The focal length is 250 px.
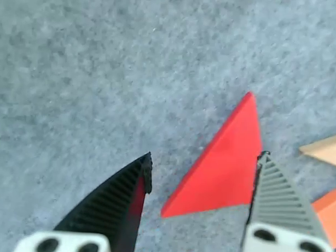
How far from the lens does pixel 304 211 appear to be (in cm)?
8.4

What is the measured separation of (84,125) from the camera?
0.144 m

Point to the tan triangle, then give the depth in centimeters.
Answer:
[324,149], 13.5 centimeters

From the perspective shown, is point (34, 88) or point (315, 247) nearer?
point (315, 247)

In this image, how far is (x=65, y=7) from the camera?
120 mm

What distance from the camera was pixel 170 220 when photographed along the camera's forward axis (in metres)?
0.170

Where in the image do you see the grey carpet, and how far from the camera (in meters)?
[72,75], 0.133 meters

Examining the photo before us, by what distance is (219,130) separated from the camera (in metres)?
0.142

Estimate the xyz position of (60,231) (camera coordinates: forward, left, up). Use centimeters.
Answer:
(7.6, 3.3, -3.2)

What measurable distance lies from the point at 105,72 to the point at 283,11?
0.093 metres

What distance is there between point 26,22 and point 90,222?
103 mm

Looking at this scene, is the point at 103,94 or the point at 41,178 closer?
the point at 103,94

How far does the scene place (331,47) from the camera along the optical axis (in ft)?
0.405

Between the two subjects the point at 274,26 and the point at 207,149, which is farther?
the point at 207,149

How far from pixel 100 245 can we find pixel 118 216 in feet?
0.055

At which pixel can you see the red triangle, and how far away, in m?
(220, 168), 0.147 m

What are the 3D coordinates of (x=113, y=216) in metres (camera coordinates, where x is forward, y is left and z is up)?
(0.088, 0.019, -0.032)

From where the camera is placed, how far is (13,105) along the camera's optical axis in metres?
0.140

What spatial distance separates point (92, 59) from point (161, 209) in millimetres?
104

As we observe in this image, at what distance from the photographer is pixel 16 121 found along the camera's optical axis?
0.144 m
